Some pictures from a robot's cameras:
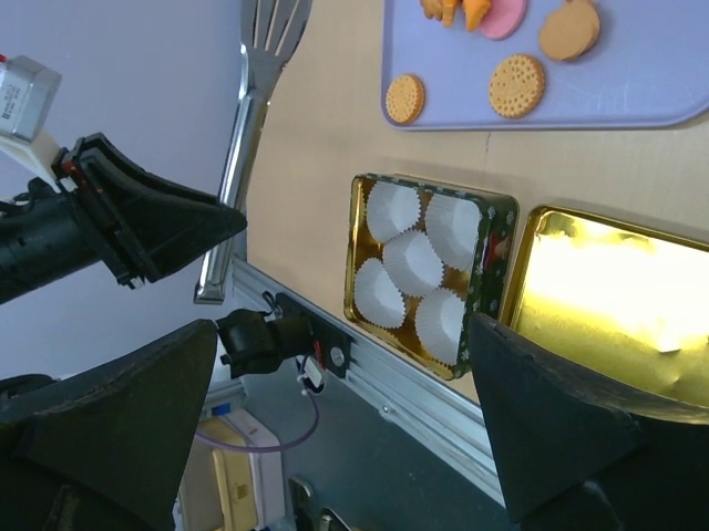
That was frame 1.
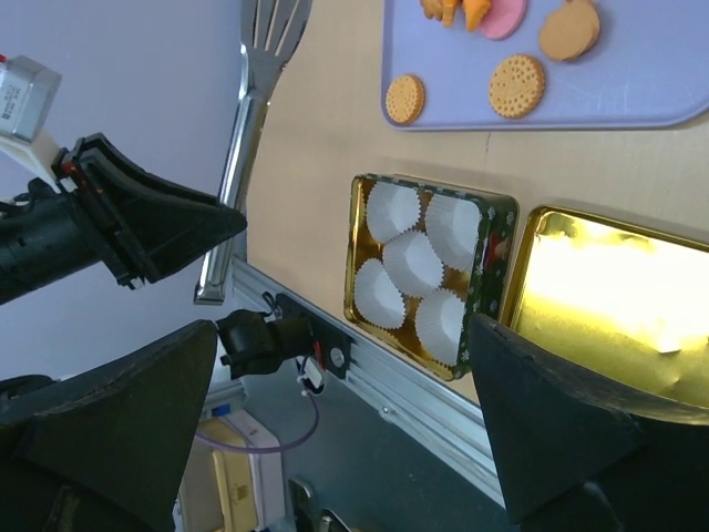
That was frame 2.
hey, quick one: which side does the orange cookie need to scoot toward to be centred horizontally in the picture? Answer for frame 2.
left
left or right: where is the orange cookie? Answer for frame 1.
right
